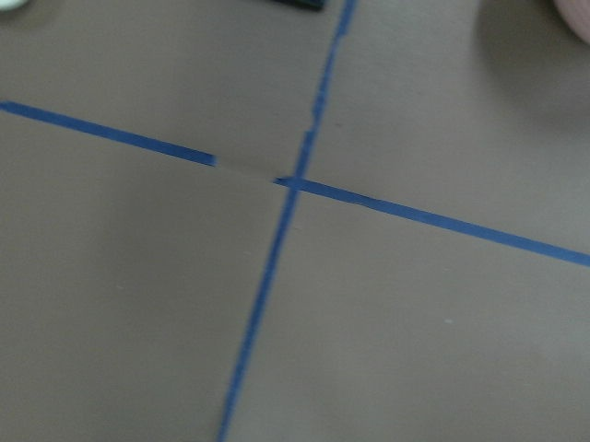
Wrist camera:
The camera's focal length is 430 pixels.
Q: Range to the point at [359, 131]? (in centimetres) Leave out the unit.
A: 35.2
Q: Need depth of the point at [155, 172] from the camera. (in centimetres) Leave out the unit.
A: 35.2
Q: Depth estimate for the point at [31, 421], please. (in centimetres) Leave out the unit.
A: 36.7
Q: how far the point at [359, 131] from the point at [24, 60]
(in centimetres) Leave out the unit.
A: 27.9
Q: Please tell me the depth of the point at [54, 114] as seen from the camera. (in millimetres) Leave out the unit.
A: 348
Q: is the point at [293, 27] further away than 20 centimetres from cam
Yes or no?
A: Yes
